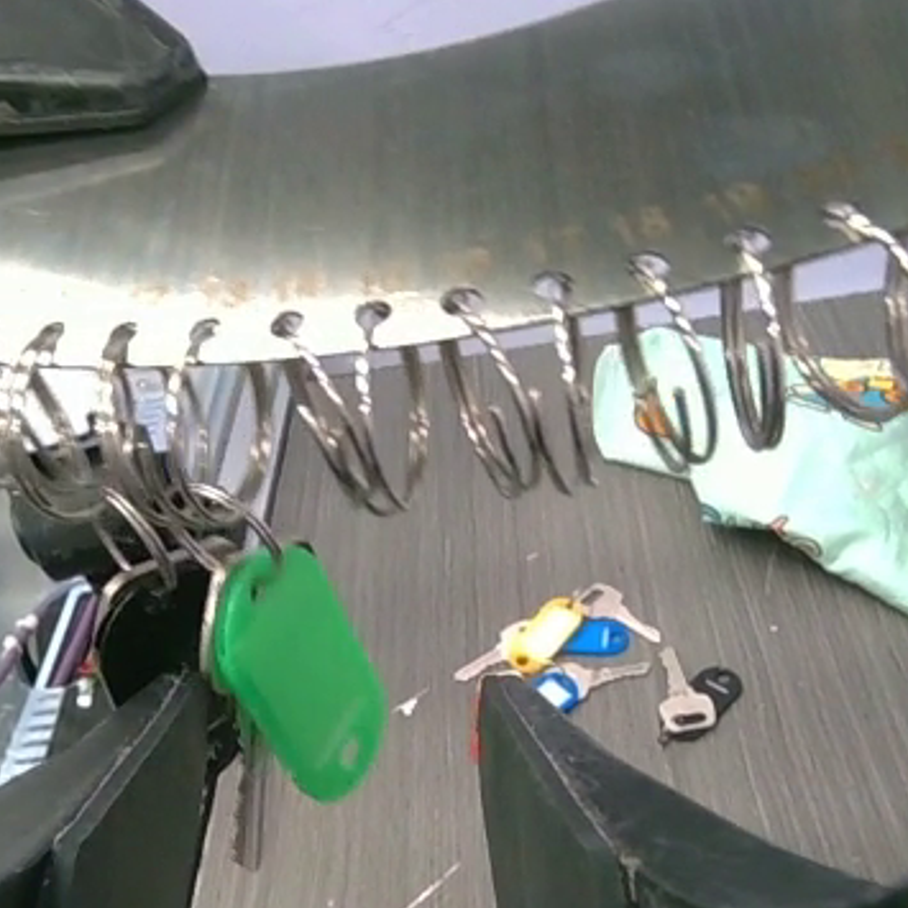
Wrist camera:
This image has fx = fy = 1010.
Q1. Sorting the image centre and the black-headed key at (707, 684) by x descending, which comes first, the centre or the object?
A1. the object

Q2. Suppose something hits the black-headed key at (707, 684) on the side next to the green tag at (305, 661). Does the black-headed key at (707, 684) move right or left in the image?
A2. right

